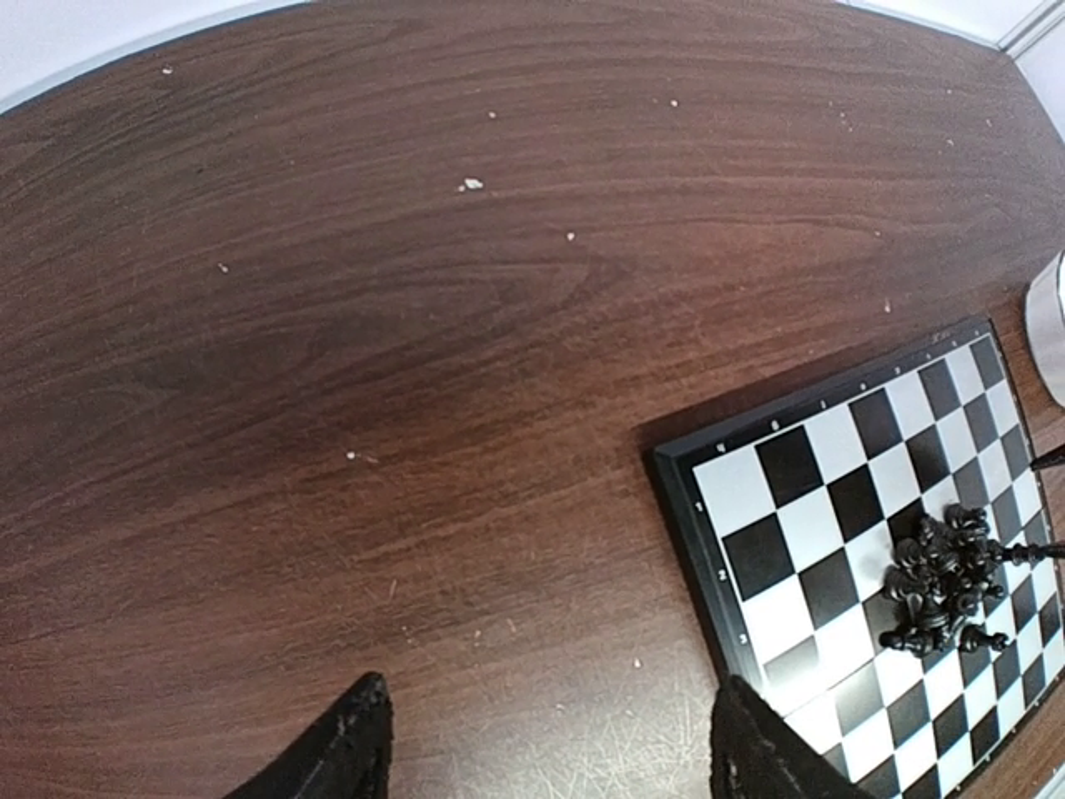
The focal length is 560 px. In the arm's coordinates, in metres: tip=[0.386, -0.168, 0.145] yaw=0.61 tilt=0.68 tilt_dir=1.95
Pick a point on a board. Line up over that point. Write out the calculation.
Board: at (789, 498)
Where the gripper would land: (493, 619)
Gap right in the picture ≈ 0.133 m
Gap up in the picture ≈ 0.050 m
Picture right, in the arm's axes = (cos(yaw), sin(yaw)) = (cos(0.61), sin(0.61)) = (0.820, 0.573)
Picture up, in the arm's axes = (-sin(yaw), cos(yaw)) = (-0.573, 0.820)
Move = gap right × picture right + gap up × picture up = 0.133 × (0.820, 0.573) + 0.050 × (-0.573, 0.820) = (0.080, 0.117) m
Target = tip + move = (0.386, -0.168) + (0.080, 0.117) = (0.466, -0.051) m
Length of the move = √(0.080² + 0.117²) = 0.142 m
Lined up already (within 0.02 m)? 0.142 ≥ 0.02, so no
